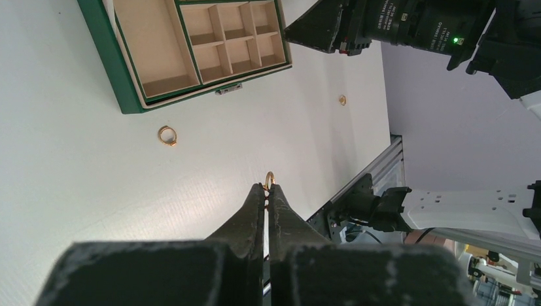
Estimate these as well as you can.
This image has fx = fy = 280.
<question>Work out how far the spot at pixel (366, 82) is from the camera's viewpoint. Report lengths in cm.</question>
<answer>67.9 cm from the camera.</answer>
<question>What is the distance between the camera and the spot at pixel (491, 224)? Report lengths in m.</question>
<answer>Roughly 0.412 m.</answer>
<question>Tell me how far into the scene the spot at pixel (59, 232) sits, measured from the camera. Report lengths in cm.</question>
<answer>It's roughly 28.2 cm from the lens.</answer>
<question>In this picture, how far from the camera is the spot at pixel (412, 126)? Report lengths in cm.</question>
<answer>Roughly 81.9 cm from the viewpoint.</answer>
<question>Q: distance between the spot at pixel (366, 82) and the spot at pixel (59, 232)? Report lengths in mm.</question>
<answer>Estimated: 648 mm.</answer>
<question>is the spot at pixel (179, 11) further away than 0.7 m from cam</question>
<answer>no</answer>
